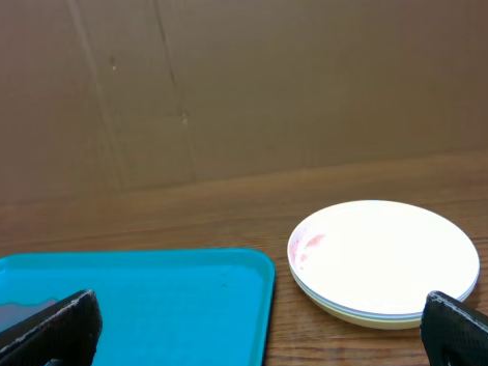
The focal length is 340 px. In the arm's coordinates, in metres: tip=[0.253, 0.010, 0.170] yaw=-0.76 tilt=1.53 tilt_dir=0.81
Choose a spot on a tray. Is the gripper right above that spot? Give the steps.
Tray: pixel (190, 301)
Spot straight below the gripper: below the picture
Gap right in the picture ≈ -0.101 m
Gap up in the picture ≈ 0.194 m
Picture right, in the arm's axes = (cos(yaw), sin(yaw)) = (cos(-0.76), sin(-0.76)) = (0.725, -0.689)
Picture up, in the arm's axes = (-sin(yaw), cos(yaw)) = (0.689, 0.725)
Move = gap right × picture right + gap up × picture up = -0.101 × (0.725, -0.689) + 0.194 × (0.689, 0.725) = (0.060, 0.210) m
Target = tip + move = (0.253, 0.010) + (0.060, 0.210) = (0.313, 0.220) m
Length of the move = √(0.060² + 0.210²) = 0.218 m
Lined up (within 0.02 m)? 0.218 ≥ 0.02, so no
